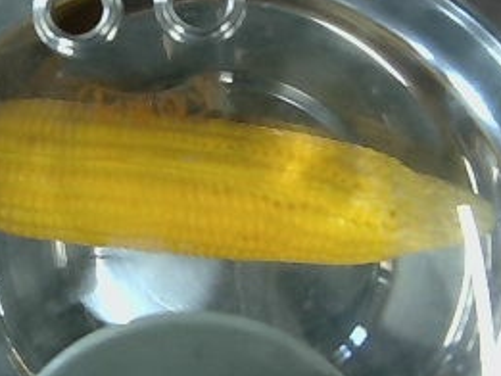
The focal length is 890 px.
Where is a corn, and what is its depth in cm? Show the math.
Location: (96, 173)
Endpoints: (218, 255), (231, 122)
Span in pixels = √((231 − 218)² + (255 − 122)²) = 134 px
True span ≈ 4.0 cm
Distance = focal length × true span ÷ span in pixels = 890 × 4.0 ÷ 134 = 26.6 cm
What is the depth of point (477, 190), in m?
0.25
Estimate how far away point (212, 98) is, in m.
0.26
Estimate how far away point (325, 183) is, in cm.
25.5
